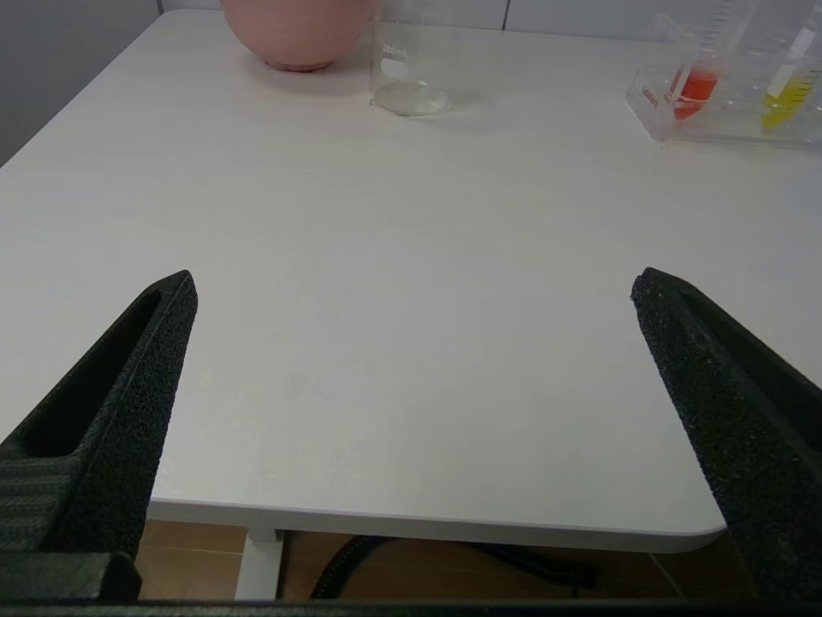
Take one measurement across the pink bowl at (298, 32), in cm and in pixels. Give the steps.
True span ≈ 11.3 cm
Edge pixels: (235, 35), (360, 35)
Span in pixels = 360 − 235 = 125 px
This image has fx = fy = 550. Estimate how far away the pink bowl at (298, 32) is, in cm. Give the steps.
Depth = focal length × true span / span in pixels = 550 × 11.3 / 125 = 49.7 cm
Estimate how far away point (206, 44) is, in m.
0.559
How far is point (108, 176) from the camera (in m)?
0.380
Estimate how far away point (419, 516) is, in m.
0.212
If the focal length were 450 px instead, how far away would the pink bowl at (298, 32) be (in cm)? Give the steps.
Depth = focal length × true span / span in pixels = 450 × 11.3 / 125 = 40.7 cm
